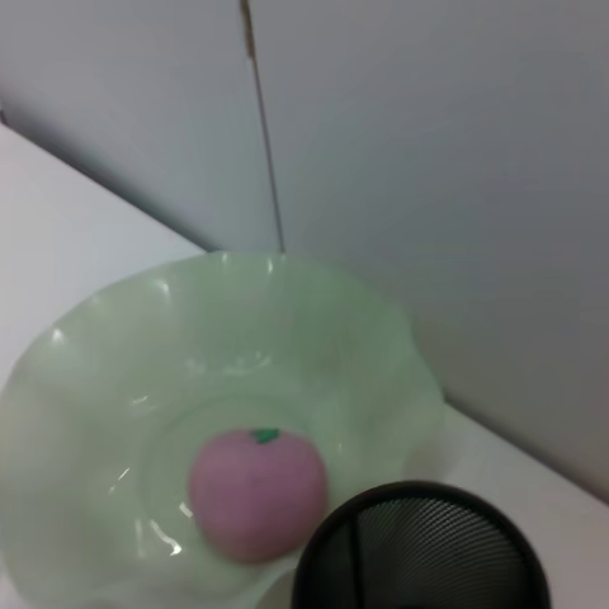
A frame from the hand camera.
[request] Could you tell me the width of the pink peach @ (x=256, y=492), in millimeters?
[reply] 64 millimeters
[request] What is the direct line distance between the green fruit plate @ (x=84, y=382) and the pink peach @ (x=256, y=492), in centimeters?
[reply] 12.9 centimeters
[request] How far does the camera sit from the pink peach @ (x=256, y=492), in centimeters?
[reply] 33.8 centimeters
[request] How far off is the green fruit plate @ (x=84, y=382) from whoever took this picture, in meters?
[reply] 0.409 meters
